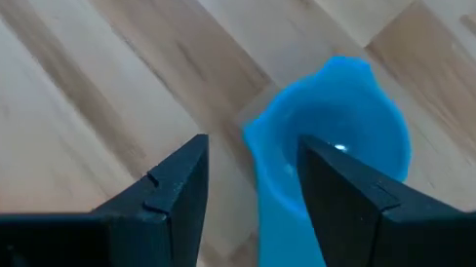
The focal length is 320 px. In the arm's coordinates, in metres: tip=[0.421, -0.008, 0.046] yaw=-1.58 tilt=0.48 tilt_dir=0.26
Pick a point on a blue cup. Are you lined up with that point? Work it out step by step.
Blue cup: at (337, 135)
Spot straight below the gripper: (260, 142)
Gap right in the picture: about 0.035 m
Gap up in the picture: about 0.002 m
Picture right, in the arm's axes = (cos(yaw), sin(yaw)) = (cos(-1.58), sin(-1.58)) = (-0.009, -1.000)
Picture up, in the arm's axes = (-sin(yaw), cos(yaw)) = (1.000, -0.009)
Move = gap right * picture right + gap up * picture up = 0.035 * (-0.009, -1.000) + 0.002 * (1.000, -0.009) = (0.002, -0.035) m
Goal = tip + move = (0.421, -0.008) + (0.002, -0.035) = (0.423, -0.043) m
Distance to move = sqrt(0.002^2 + (-0.035)^2) = 0.035 m
Lined up (within 0.02 m)? 0.035 >= 0.02, so no
